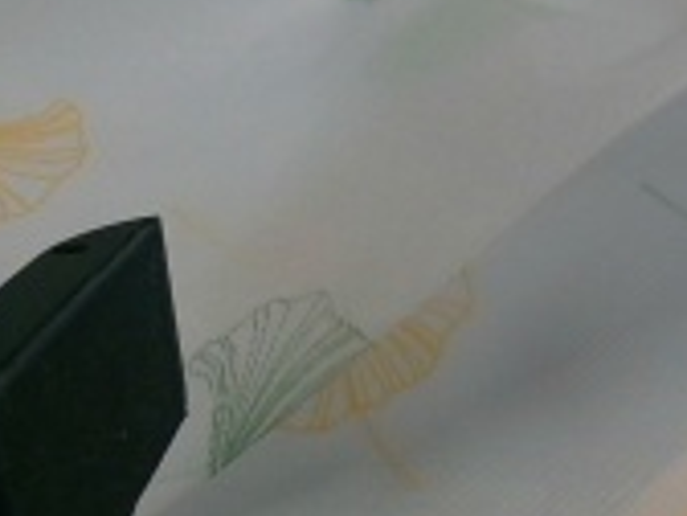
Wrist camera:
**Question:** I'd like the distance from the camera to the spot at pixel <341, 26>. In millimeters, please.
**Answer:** 216

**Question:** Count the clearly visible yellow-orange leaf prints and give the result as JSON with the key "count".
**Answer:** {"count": 2}

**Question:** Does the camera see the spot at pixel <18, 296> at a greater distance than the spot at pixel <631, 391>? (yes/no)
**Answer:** no

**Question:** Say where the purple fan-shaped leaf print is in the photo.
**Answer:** There is no purple leaf print, but a green fan-shaped one is near the bottom centre.

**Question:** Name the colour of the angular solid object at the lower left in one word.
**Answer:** Black

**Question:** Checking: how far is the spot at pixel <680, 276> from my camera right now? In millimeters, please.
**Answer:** 172

